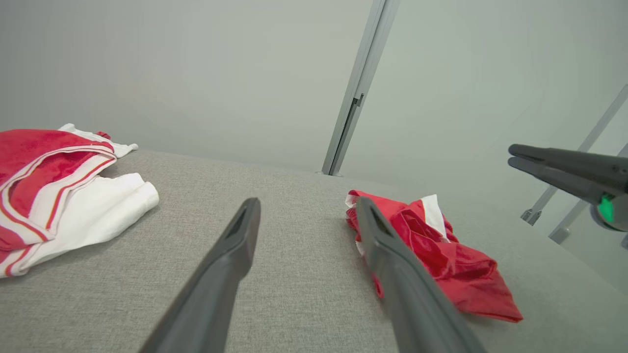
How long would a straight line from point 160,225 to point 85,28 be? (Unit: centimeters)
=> 56.6 cm.
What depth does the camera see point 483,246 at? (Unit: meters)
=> 0.386 m.
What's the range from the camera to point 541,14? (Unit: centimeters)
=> 66.2 cm.
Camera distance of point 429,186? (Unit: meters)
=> 0.919 m.
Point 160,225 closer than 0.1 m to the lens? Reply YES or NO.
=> NO.
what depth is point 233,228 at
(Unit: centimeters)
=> 8.5 cm.
